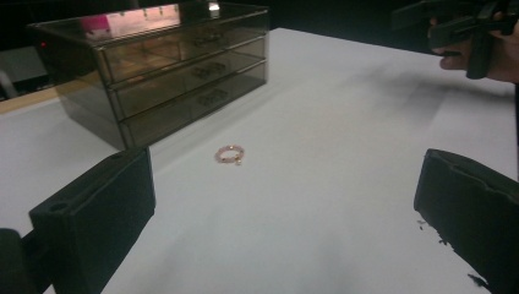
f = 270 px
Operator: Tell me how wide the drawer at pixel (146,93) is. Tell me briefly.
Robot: 28 millimetres wide.
